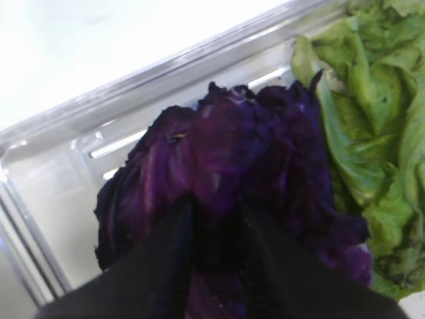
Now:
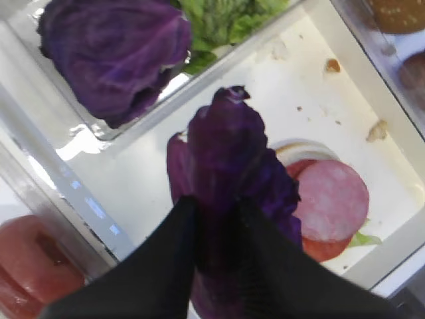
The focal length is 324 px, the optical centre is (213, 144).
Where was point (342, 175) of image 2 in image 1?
out of view
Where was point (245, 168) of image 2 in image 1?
moved
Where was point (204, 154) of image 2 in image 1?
moved
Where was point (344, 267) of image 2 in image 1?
out of view
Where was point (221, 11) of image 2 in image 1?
out of view
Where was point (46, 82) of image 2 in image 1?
[86, 268]
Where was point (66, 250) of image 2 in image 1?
out of view
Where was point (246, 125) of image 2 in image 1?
moved
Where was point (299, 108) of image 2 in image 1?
out of view
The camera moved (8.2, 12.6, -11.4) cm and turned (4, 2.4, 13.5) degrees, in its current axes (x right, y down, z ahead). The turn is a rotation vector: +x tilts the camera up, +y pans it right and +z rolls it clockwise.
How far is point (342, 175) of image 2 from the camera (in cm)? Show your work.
Same point in image 1: out of view, so can't triangulate
Depth by eye ≈ 24.2 cm
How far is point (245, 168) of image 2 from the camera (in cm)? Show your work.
Same point in image 1: it moved, so can't triangulate
Depth by eye ≈ 10.7 cm
